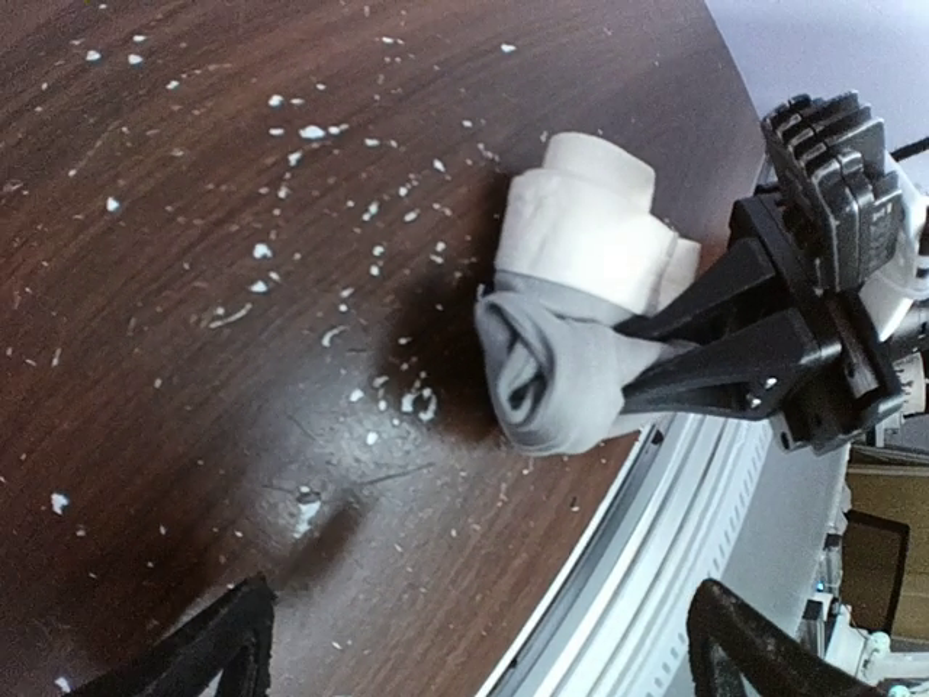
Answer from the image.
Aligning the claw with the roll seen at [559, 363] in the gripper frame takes 2 cm right and 3 cm up.
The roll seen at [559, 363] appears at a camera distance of 14 cm.
